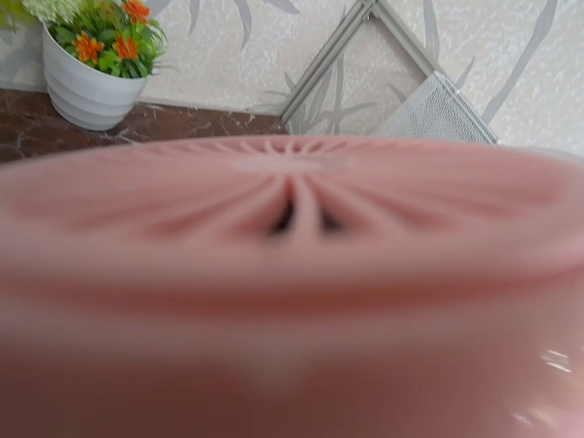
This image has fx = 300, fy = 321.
Is the distance from the camera to pixel <166, 102> greater than the distance to pixel <124, 75>?
=> yes
Pixel <60, 150> — depth? Answer in m. Number only.
=> 0.441
Say which is nearer to the lens: pixel <47, 111> or pixel <480, 89>.
=> pixel <47, 111>
Any idea how far pixel <124, 75> is from pixel <554, 61>? Answer in m. Number only.
=> 0.731
Give me the direct distance from pixel <47, 111> to pixel <338, 12>. Answer in m. Number only.
=> 0.612
